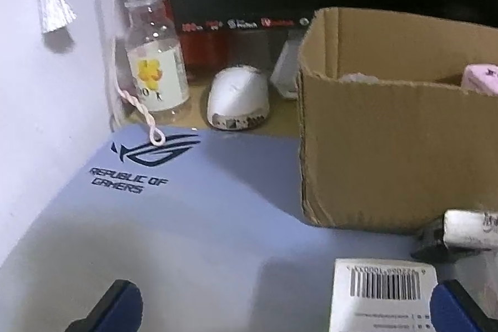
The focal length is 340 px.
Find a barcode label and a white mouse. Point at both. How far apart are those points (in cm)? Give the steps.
Barcode label: at (370, 282), depth ≈ 13.3 cm
White mouse: at (237, 97), depth ≈ 31.5 cm
Offset across the image ≈ 14.6 cm
Depth offset = 31.5 − 13.3 = 18.2 cm
Total distance = √(offset across the image² + depth offset²) = √(14.6² + 18.2²) = 23.3 cm
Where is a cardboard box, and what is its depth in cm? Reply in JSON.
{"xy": [397, 150], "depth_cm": 16.5}
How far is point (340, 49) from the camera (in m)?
0.283
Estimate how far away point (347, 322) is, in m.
0.120
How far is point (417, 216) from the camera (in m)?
0.193
